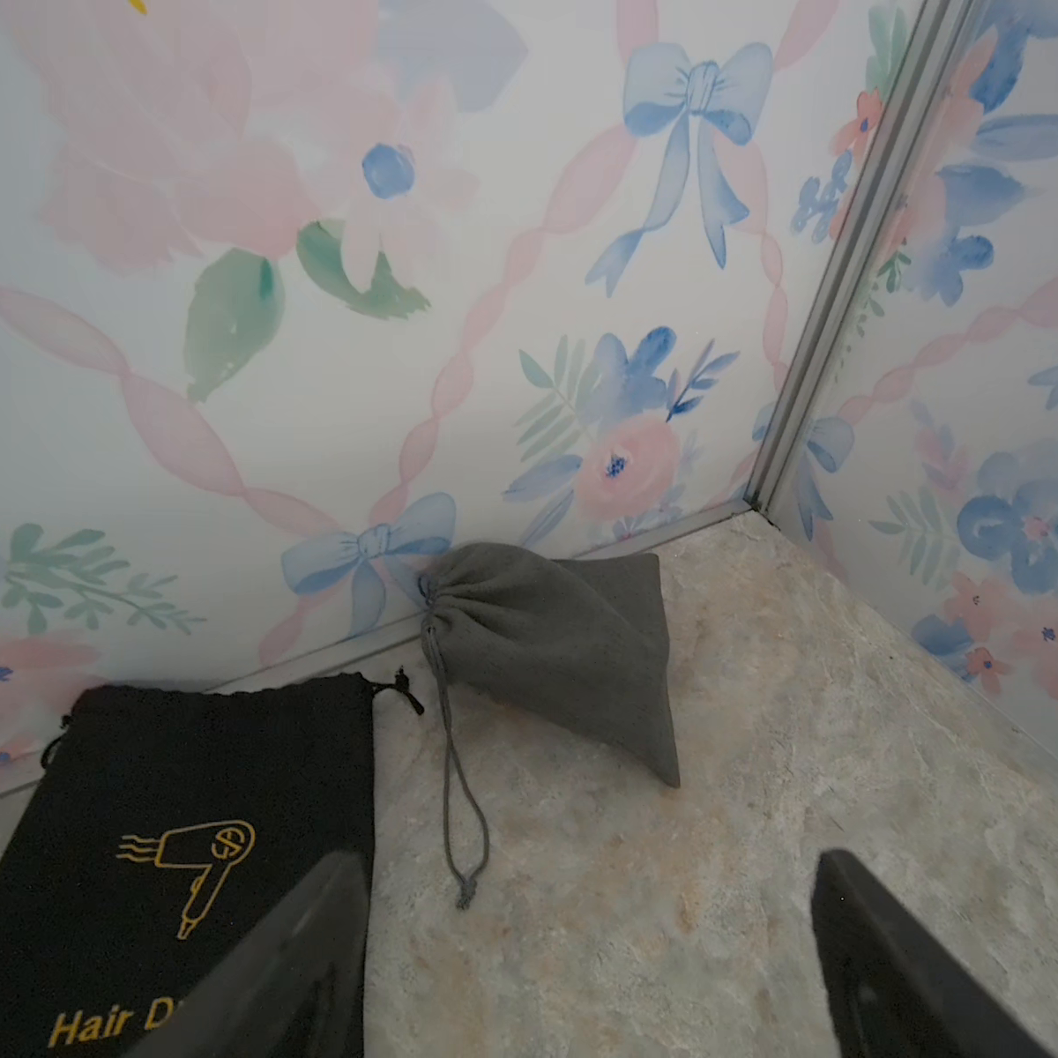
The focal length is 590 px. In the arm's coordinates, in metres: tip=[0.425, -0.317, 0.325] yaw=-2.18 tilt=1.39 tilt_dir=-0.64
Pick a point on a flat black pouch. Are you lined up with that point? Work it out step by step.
Flat black pouch: pixel (199, 823)
Spot straight below the gripper: below the image
Error right in the image ≈ -0.206 m
Error up in the image ≈ 0.150 m
Image right, in the arm's axes = (cos(yaw), sin(yaw)) = (cos(-2.18), sin(-2.18)) = (-0.572, -0.820)
Image up, in the arm's axes = (-sin(yaw), cos(yaw)) = (0.820, -0.572)
Move = error right * image right + error up * image up = -0.206 * (-0.572, -0.820) + 0.150 * (0.820, -0.572) = (0.241, 0.083) m
Goal = tip + move = (0.425, -0.317) + (0.241, 0.083) = (0.666, -0.234) m
Length of the move = sqrt(0.241^2 + 0.083^2) = 0.255 m
Lined up (within 0.02 m)? 0.255 >= 0.02, so no
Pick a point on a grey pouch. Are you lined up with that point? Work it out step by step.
Grey pouch: pixel (556, 643)
Spot straight below the gripper: below the image
Error right in the image ≈ 0.007 m
Error up in the image ≈ 0.255 m
Image right, in the arm's axes = (cos(yaw), sin(yaw)) = (cos(-2.18), sin(-2.18)) = (-0.572, -0.820)
Image up, in the arm's axes = (-sin(yaw), cos(yaw)) = (0.820, -0.572)
Move = error right * image right + error up * image up = 0.007 * (-0.572, -0.820) + 0.255 * (0.820, -0.572) = (0.205, -0.152) m
Goal = tip + move = (0.425, -0.317) + (0.205, -0.152) = (0.630, -0.469) m
Length of the move = sqrt(0.205^2 + (-0.152)^2) = 0.255 m
Lined up (within 0.02 m)? 0.255 >= 0.02, so no
